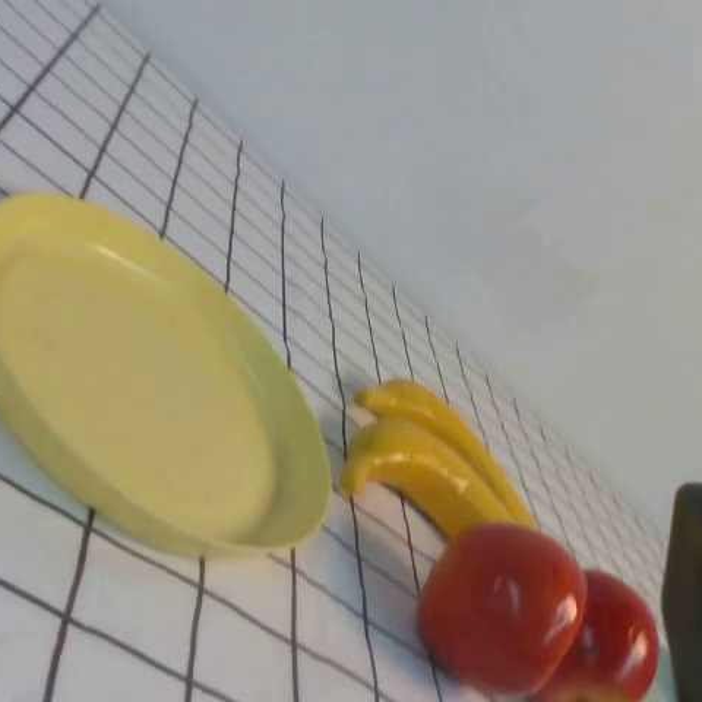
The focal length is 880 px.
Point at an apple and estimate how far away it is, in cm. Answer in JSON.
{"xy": [502, 603], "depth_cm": 39.2}
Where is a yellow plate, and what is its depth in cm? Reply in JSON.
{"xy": [146, 394], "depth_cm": 37.2}
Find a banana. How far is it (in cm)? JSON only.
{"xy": [391, 452], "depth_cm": 47.5}
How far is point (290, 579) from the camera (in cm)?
36.8
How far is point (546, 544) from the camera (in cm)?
42.0
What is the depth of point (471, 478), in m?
0.52
